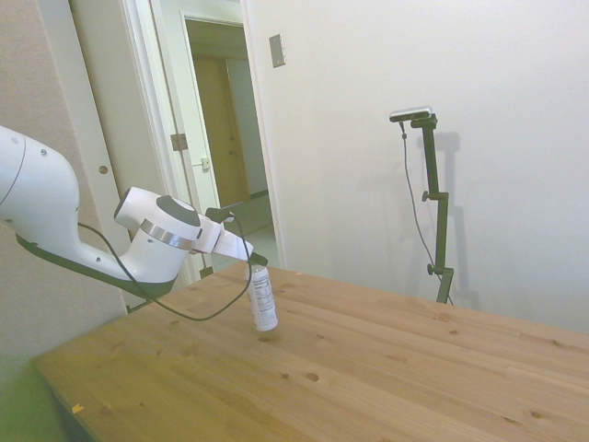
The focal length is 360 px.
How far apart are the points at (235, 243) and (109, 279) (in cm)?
23.9
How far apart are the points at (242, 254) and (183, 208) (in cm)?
16.4
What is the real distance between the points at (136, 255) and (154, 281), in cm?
5.3
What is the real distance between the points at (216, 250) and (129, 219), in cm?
17.0
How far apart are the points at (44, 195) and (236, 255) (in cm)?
35.8
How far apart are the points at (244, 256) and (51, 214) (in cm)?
35.7
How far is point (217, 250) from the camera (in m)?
0.724
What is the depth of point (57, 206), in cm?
47.1
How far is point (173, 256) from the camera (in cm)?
63.1
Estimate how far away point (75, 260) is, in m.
0.530
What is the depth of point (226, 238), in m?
0.729
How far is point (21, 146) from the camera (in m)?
0.432
